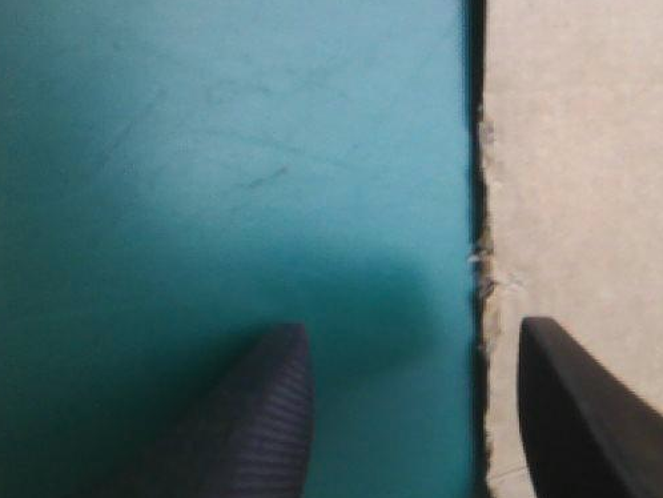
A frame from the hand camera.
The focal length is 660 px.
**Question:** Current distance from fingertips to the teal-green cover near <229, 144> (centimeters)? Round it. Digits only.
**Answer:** 5

